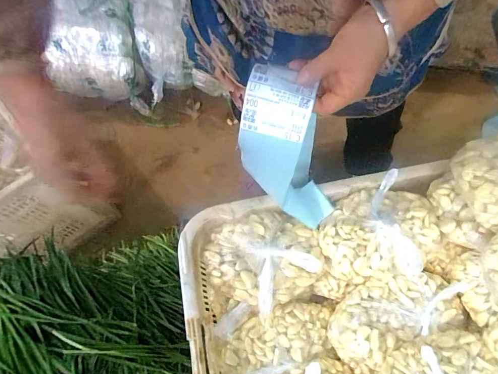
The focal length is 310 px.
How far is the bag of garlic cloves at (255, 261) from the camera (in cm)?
55.2
